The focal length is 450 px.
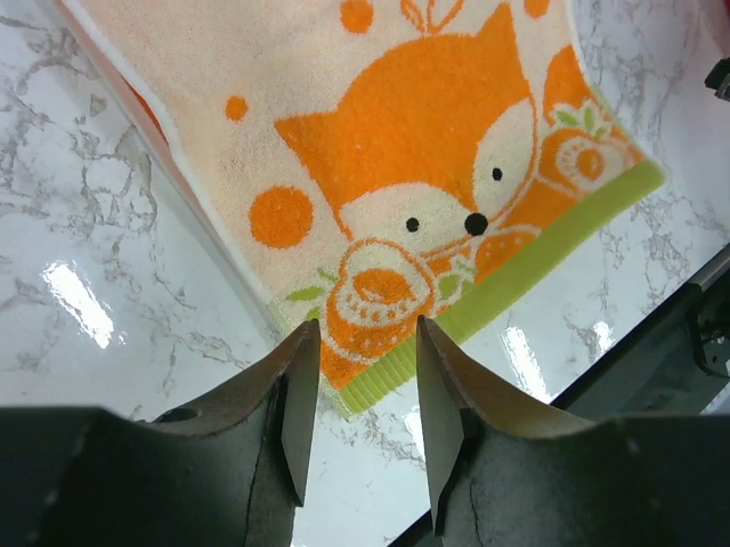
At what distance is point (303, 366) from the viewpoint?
111mm

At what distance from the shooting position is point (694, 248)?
1.210 feet

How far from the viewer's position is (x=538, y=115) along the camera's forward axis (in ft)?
0.895

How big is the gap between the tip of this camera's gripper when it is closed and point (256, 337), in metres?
0.093

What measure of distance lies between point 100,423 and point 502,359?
0.283 metres

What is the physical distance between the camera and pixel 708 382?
39.6 cm

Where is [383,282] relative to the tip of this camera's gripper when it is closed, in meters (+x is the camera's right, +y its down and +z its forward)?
(0.008, -0.015, 0.092)

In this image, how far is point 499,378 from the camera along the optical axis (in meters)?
0.098

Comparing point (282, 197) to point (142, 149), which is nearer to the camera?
point (142, 149)

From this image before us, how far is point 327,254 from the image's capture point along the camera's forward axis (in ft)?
0.753

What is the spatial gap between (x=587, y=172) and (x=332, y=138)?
177 millimetres

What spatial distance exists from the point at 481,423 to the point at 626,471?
0.038m

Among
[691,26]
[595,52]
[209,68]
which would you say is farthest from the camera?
[691,26]

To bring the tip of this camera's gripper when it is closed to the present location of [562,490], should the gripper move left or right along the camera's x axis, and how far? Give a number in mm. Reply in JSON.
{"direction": "right", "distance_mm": 21}

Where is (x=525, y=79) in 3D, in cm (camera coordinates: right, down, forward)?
(9.1, -11.7, 26.4)

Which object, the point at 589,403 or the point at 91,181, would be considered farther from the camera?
the point at 589,403

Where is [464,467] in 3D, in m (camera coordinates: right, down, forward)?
(0.016, 0.032, 0.075)

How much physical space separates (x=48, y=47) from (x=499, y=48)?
217 mm

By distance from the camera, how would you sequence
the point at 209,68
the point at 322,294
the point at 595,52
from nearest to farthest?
the point at 209,68, the point at 322,294, the point at 595,52

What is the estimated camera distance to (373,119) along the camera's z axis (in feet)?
0.744

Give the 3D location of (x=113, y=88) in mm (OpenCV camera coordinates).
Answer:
(-106, -77, 183)

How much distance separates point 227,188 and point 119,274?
0.060m

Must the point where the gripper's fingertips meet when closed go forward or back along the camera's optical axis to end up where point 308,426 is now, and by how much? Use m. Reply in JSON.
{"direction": "back", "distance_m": 0.031}

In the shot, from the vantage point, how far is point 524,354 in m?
0.302

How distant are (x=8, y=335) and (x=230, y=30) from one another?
159mm

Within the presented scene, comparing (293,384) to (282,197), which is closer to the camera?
(293,384)

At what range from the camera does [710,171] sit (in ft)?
1.194
